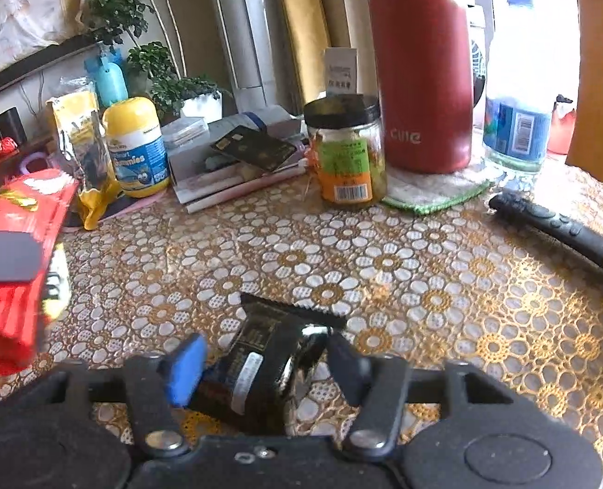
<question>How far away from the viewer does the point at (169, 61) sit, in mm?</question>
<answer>1316 mm</answer>
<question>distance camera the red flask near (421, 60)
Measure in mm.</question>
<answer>259 mm</answer>
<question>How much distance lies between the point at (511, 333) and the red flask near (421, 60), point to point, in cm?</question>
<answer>22.8 cm</answer>
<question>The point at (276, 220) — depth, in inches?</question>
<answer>11.0 in</answer>
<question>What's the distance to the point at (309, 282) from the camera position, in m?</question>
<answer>0.215 m</answer>
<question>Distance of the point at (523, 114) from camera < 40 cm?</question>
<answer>yep</answer>
